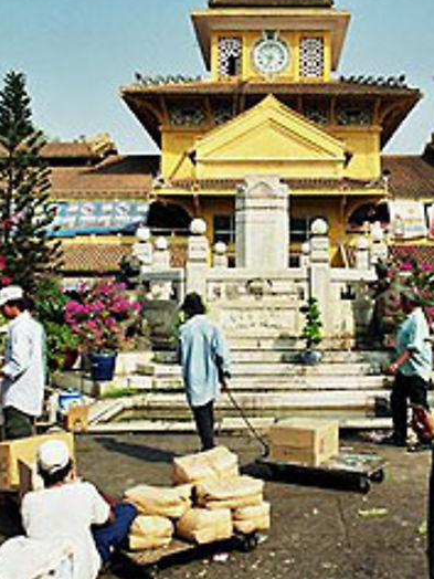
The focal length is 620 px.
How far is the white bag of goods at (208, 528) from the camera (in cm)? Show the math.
Edge pixels: (175, 527), (233, 527)
True size ≈ 35.2 cm
Size in pixels = 233 − 175 = 58 px
Depth = focal length × true size / size in pixels = 620 × 35.2 / 58 = 376.3 cm
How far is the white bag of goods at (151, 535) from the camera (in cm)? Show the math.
Edge pixels: (129, 532), (174, 532)
True size ≈ 26.4 cm
Size in pixels = 174 − 129 = 45 px
Depth = focal length × true size / size in pixels = 620 × 26.4 / 45 = 363.7 cm
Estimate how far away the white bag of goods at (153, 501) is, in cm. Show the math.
Edge pixels: (125, 499), (192, 499)
True size ≈ 40.6 cm
Size in pixels = 192 − 125 = 67 px
Depth = focal length × true size / size in pixels = 620 × 40.6 / 67 = 375.7 cm
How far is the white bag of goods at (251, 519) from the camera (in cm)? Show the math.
Edge pixels: (233, 517), (271, 517)
True size ≈ 23.8 cm
Size in pixels = 271 − 233 = 38 px
Depth = focal length × true size / size in pixels = 620 × 23.8 / 38 = 388.3 cm
